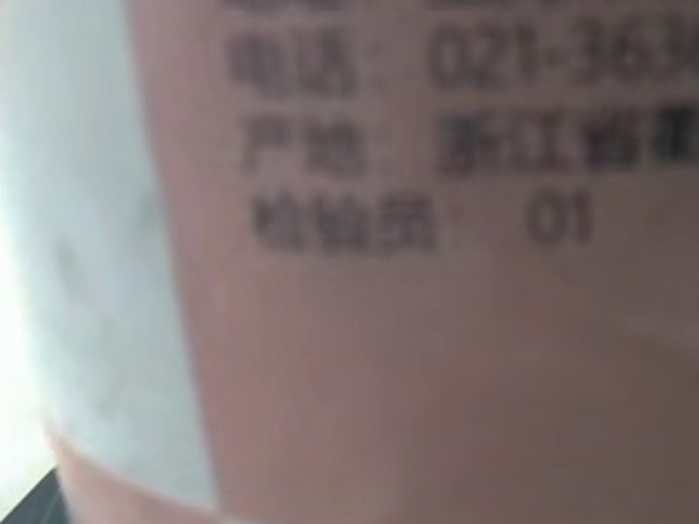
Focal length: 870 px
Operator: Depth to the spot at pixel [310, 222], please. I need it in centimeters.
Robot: The camera is 4.4 cm from the spot at pixel [310, 222].
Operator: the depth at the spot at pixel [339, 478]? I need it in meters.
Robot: 0.048 m, roughly.
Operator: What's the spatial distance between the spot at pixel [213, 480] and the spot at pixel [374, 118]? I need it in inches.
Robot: 0.9 in or so.
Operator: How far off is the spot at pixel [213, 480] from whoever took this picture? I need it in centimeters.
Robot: Around 5.2 cm.
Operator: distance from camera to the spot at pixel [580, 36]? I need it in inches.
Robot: The depth is 1.6 in.
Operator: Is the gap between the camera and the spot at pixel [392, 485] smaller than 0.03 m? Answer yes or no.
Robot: No
